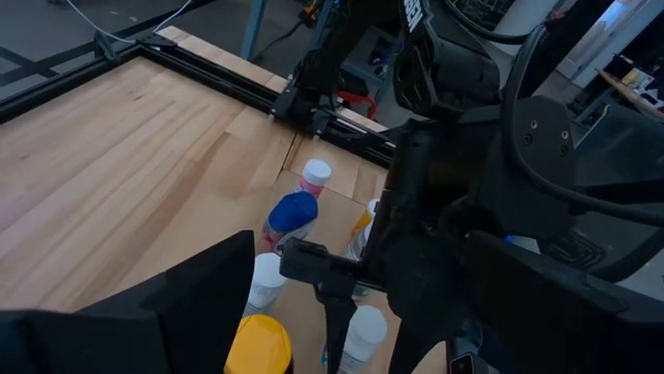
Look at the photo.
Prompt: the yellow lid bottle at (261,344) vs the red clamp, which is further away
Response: red clamp

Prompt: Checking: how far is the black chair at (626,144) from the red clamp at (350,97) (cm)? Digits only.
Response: 171.2

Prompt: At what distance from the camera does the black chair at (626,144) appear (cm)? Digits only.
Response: 94.4

